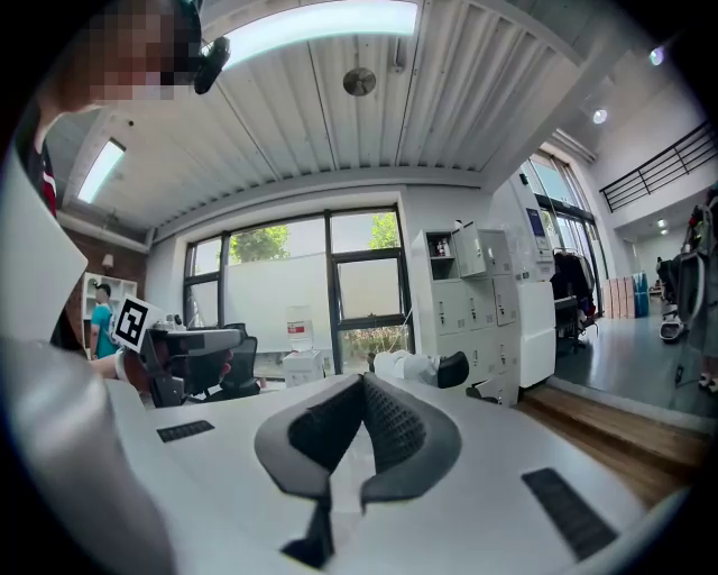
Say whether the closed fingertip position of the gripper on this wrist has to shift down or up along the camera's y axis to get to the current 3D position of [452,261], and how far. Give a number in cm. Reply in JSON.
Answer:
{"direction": "up", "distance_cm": 33.0}

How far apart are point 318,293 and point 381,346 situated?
1122mm

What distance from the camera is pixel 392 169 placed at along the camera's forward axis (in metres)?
1.966

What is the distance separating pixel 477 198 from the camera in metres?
2.055

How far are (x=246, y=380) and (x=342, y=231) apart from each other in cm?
220.2

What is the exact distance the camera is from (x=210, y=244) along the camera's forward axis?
244.6cm

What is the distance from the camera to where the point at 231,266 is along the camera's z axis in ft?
7.680

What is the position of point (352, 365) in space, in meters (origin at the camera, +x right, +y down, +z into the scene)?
(-0.092, 1.038, 2.233)

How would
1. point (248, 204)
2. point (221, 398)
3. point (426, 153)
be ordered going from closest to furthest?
point (221, 398) → point (426, 153) → point (248, 204)

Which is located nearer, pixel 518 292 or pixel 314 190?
pixel 518 292

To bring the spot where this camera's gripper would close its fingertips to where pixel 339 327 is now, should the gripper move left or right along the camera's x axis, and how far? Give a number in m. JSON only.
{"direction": "left", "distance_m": 0.260}

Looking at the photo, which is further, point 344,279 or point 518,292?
point 344,279

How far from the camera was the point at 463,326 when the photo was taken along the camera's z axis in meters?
1.346

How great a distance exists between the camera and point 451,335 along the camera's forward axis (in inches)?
52.79

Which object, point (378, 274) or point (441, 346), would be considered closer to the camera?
point (441, 346)

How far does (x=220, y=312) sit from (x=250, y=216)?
1542 mm

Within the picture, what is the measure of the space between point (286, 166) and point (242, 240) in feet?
4.483

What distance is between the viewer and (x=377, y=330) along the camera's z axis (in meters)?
2.264

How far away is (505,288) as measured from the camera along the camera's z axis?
1.371 m

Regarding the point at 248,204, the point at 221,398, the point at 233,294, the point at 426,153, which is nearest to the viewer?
the point at 221,398

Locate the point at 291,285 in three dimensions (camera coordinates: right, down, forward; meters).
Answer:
(-0.948, -0.058, 2.270)

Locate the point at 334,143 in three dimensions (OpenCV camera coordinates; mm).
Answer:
(-275, -1638, 1551)

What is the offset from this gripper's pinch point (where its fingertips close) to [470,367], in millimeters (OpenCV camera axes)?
(1010, 649, 1200)

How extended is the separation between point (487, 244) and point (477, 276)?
1.214 ft

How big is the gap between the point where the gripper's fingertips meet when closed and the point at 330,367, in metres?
2.323

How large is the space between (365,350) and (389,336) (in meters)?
0.390

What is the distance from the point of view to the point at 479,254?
1.189 m
